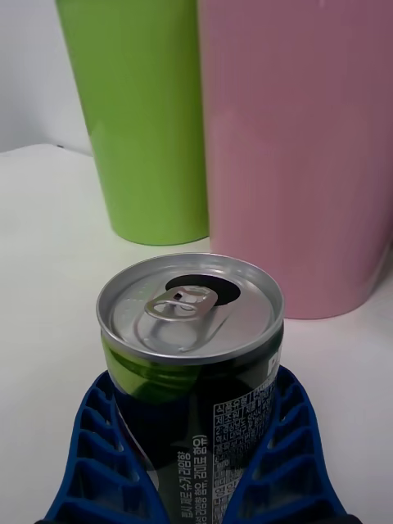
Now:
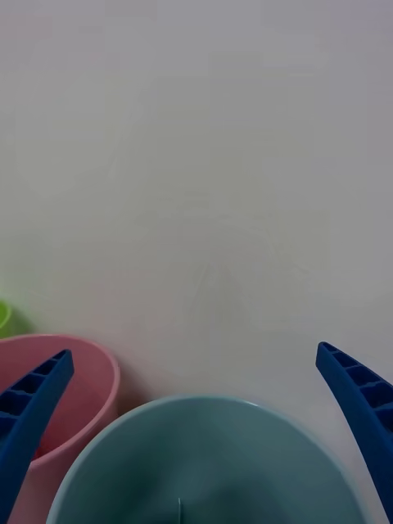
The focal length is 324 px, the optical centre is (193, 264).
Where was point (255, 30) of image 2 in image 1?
out of view
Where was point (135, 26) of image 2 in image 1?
out of view
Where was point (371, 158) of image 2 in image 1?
out of view
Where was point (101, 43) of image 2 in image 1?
out of view
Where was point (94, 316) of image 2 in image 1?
out of view
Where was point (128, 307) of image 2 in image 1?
out of view
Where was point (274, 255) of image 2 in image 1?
out of view
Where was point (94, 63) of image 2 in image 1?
out of view
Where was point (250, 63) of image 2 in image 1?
out of view
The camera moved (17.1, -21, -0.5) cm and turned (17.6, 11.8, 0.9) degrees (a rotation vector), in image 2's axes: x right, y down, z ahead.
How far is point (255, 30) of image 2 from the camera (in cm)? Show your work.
Same point in image 1: out of view, so can't triangulate
Depth by eye: about 18.9 cm
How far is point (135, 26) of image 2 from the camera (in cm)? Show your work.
Same point in image 1: out of view, so can't triangulate
Depth by eye: about 22.5 cm
